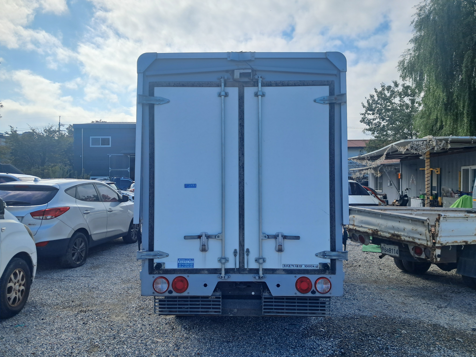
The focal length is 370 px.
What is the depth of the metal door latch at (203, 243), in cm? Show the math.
Edges: (183, 237), (221, 237)
Physical size ≈ 31.9 cm
Apparent size = 221 - 183 = 38 px
Distance = focal length × physical size / apparent size = 370 × 31.9 / 38 = 310.6 cm
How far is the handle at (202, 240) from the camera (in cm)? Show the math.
Edges: (183, 237), (221, 237)
Physical size ≈ 31.9 cm
Apparent size = 221 - 183 = 38 px
Distance = focal length × physical size / apparent size = 370 × 31.9 / 38 = 310.6 cm
